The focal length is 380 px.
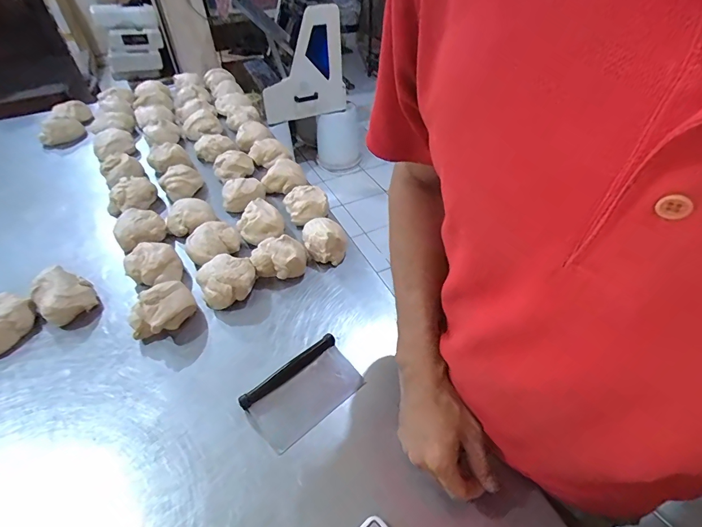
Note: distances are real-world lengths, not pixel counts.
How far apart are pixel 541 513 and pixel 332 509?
250 millimetres

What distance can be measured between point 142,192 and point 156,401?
1.673 ft

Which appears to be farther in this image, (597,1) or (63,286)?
(63,286)

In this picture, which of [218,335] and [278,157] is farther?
[278,157]

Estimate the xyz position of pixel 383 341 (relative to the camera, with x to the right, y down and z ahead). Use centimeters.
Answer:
(5.3, 12.6, 60.7)

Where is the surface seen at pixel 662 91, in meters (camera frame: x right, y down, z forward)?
(0.116, -0.064, 0.139)

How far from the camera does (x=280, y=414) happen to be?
0.51m

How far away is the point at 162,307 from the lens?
0.59m

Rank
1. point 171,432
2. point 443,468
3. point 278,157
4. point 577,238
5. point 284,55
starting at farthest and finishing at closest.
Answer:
point 284,55 > point 278,157 > point 171,432 > point 443,468 > point 577,238

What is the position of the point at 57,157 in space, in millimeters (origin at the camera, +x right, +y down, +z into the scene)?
(-776, -280, 991)

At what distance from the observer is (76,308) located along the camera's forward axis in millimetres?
620

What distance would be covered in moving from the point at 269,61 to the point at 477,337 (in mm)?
2282

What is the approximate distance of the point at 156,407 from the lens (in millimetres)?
523

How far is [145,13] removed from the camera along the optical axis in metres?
1.97

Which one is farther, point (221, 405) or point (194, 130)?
point (194, 130)

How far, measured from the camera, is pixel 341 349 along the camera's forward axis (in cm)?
59.5

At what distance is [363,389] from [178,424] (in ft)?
0.83

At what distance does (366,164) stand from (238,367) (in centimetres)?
195.8

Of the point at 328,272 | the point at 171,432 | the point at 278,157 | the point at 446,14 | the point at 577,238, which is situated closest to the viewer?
the point at 577,238

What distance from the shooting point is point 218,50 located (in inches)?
77.89

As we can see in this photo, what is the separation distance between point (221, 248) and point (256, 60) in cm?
189.6

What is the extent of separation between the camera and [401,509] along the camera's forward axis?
0.44 meters

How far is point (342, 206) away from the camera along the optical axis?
2.08 metres
